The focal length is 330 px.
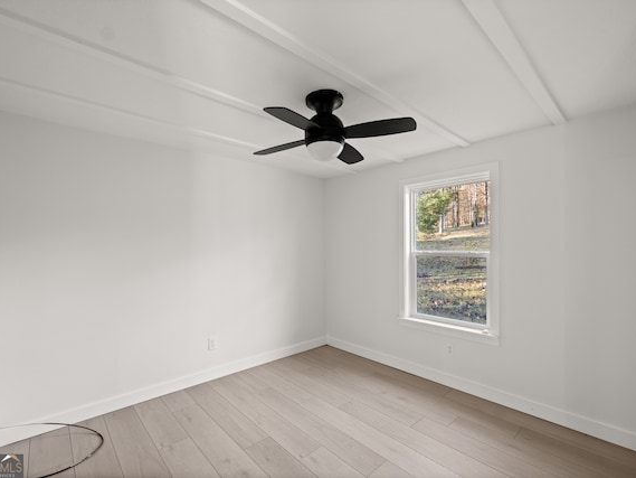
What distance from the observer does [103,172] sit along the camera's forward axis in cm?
265

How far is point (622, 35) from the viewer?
5.00 feet

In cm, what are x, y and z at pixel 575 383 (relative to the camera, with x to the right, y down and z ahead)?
(191, 107, 250)

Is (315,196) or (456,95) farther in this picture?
(315,196)

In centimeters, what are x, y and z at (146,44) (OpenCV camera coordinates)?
(-81, -92, 153)

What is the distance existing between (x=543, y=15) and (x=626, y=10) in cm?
31

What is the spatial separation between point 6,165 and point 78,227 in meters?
0.60

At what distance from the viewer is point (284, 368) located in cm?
361

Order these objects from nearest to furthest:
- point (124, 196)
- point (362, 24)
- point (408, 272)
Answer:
point (362, 24)
point (124, 196)
point (408, 272)

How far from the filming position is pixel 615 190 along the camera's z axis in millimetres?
2340

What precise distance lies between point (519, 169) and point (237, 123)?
233 centimetres

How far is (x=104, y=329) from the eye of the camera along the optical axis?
2.65 metres

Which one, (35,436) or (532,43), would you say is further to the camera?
(35,436)

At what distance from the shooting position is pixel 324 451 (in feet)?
7.23

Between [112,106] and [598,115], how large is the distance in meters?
3.40

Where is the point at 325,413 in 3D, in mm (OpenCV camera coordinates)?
(60, 1424, 2684)

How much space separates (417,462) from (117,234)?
2.81 metres

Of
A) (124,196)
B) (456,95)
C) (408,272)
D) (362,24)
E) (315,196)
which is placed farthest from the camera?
(315,196)

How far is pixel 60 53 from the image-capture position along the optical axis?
5.20ft

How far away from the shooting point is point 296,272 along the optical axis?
4.15 meters

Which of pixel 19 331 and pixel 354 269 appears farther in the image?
pixel 354 269

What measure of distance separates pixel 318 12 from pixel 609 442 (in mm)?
3236

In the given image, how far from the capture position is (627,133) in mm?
2294
